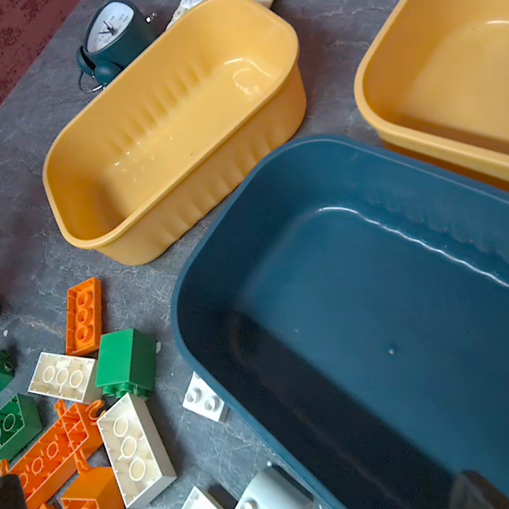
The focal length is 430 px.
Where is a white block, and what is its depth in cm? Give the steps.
Position in the image: (140, 460)
Opposite edges: (114, 404), (154, 497)
Size in pixels = √((154 − 114)² + (497 − 404)²) = 101 px
Physical size ≈ 6.8 cm
Distance from the camera = focal length × physical size ÷ size in pixels = 430 × 6.8 ÷ 101 = 29.0 cm
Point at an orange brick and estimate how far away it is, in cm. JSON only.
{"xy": [84, 299], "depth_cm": 40.0}
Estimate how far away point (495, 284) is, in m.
0.258
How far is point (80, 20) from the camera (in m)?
0.670
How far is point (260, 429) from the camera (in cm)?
21.8
